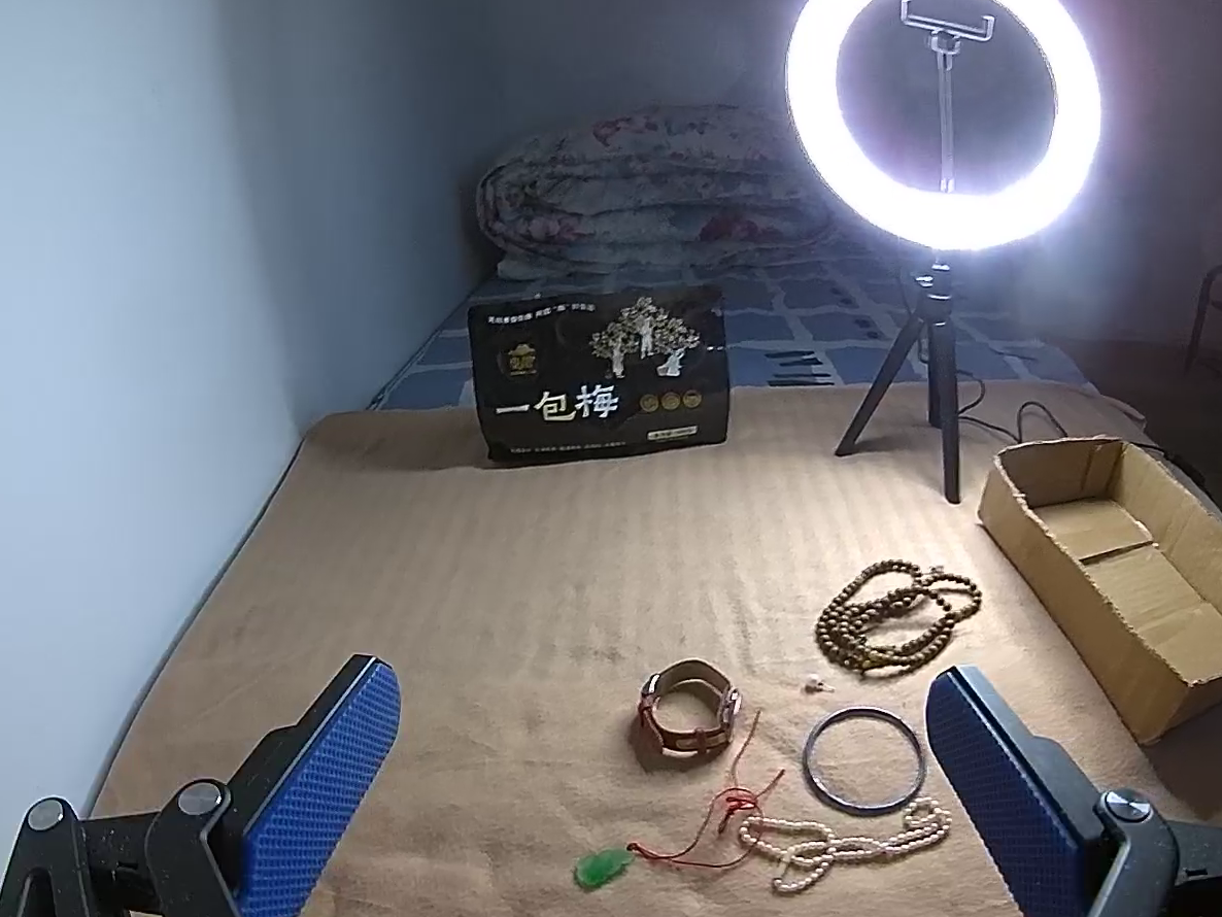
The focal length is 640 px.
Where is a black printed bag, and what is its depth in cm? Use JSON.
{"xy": [602, 376], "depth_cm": 56.0}
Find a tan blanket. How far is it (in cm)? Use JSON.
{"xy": [502, 618], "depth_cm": 41.9}
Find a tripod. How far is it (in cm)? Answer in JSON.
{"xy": [939, 333], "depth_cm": 48.4}
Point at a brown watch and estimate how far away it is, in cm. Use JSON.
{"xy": [689, 723], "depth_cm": 34.2}
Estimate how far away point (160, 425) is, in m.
0.399
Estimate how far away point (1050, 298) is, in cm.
161.9
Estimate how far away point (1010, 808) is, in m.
0.073
